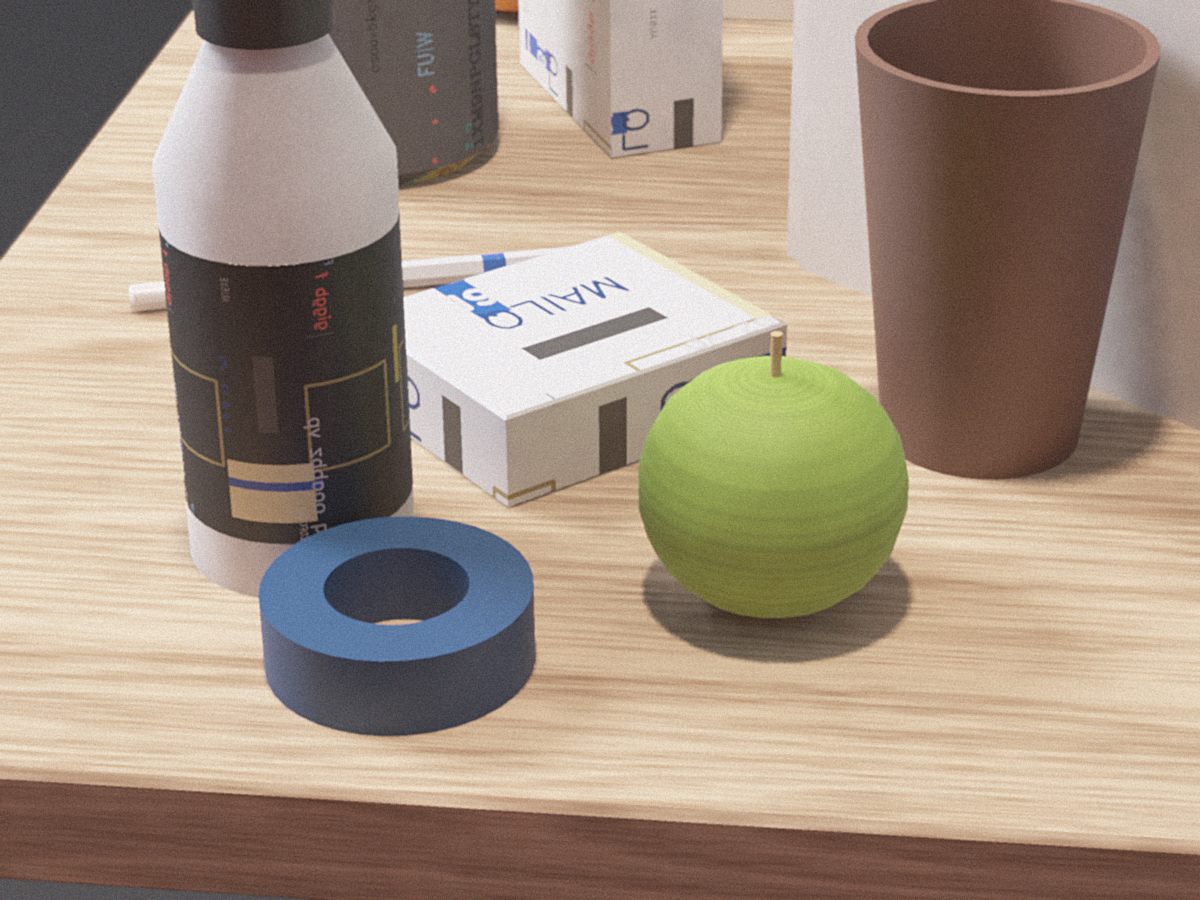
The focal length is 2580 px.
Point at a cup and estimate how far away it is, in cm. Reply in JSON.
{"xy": [996, 217], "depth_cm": 60.0}
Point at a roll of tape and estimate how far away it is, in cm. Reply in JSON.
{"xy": [402, 660], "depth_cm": 53.8}
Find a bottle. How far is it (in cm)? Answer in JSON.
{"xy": [281, 290], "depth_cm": 55.7}
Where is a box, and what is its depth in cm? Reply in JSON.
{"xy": [565, 361], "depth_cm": 64.4}
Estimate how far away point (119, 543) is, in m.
0.618
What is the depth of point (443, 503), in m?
0.634
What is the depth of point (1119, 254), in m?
0.663
